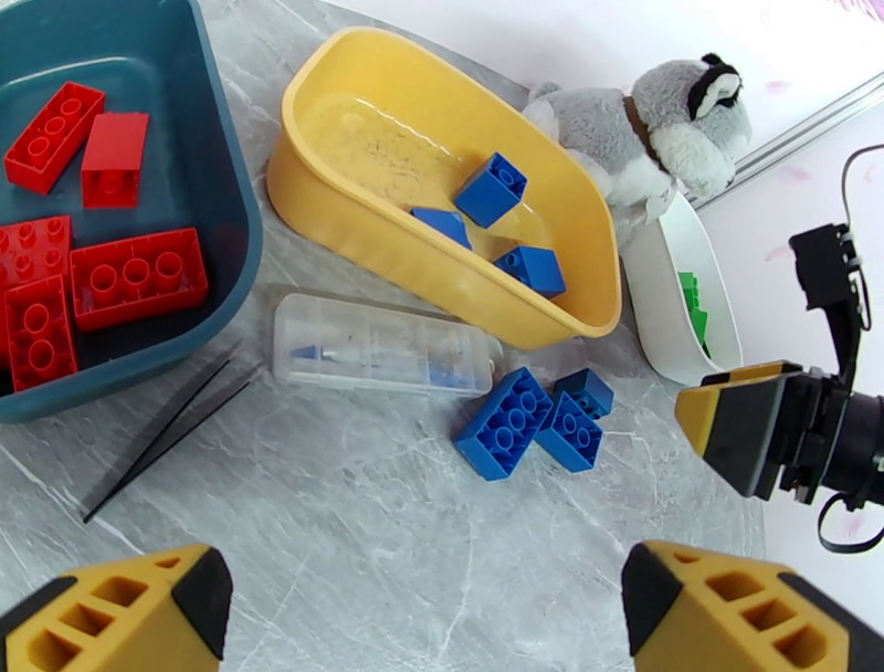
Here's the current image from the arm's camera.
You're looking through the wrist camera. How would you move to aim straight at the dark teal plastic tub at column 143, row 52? left 18.5 centimetres; up 15.9 centimetres
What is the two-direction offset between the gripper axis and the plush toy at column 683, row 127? right 19.0 centimetres; up 10.2 centimetres
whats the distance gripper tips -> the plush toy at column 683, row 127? 34.1 centimetres
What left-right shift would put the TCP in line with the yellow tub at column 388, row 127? left 3.1 centimetres
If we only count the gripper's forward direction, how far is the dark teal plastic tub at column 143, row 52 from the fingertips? 21.0 centimetres
